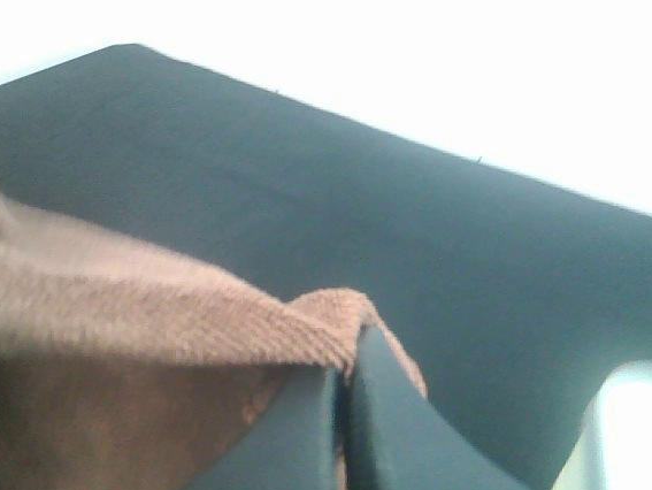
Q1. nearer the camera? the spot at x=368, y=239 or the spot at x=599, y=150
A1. the spot at x=368, y=239

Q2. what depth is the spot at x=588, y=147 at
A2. 84.7 cm

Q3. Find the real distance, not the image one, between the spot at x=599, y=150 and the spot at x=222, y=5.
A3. 61.5 cm

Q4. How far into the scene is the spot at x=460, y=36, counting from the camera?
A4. 80.9 cm

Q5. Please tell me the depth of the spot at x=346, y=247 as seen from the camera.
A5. 64.8 cm

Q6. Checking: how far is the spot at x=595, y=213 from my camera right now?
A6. 82.5 cm

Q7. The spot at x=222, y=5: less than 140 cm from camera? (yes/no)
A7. yes

